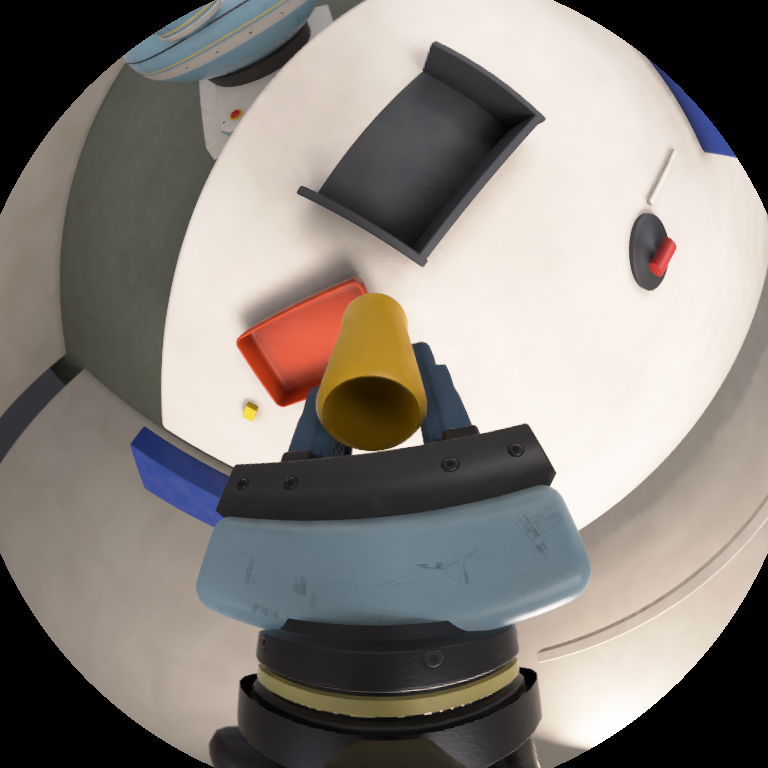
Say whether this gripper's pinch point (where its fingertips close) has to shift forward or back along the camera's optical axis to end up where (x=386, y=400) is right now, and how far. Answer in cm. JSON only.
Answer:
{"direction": "back", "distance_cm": 3.1}

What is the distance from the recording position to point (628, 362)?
0.298 meters

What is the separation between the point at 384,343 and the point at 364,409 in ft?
0.125

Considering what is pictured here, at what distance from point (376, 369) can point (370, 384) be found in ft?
0.194

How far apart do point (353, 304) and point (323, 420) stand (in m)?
0.089

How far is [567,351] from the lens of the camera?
28.9 centimetres

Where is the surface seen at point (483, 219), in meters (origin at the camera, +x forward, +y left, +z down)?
(0.204, -0.101, -0.166)

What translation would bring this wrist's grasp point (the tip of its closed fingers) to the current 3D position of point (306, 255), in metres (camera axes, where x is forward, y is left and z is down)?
(0.071, 0.076, -0.121)

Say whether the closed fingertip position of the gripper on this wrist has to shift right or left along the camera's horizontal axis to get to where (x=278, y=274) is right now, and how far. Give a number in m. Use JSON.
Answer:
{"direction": "left", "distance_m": 0.109}

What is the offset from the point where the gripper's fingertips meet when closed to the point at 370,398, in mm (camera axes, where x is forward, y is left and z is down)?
(-28, 5, 16)

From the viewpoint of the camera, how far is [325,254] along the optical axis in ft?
0.739

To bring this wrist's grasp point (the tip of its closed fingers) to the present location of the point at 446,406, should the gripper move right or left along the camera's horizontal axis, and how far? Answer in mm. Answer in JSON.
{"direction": "right", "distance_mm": 25}

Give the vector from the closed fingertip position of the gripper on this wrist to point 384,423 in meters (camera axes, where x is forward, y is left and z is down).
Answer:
(-0.044, -0.002, 0.026)

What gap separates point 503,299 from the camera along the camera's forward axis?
0.252 meters

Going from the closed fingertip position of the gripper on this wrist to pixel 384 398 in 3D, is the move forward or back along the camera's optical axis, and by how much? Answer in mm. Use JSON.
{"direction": "back", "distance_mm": 29}

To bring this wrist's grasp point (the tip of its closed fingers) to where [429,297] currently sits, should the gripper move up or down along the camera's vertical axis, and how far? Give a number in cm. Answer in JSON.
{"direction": "up", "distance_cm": 8.3}

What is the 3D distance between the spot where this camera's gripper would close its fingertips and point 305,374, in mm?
173

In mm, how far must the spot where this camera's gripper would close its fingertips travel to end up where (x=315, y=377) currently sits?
169

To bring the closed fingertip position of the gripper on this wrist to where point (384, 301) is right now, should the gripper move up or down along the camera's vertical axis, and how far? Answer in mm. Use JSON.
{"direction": "up", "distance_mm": 41}

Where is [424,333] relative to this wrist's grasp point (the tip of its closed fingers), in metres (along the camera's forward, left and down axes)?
(0.123, -0.047, -0.048)
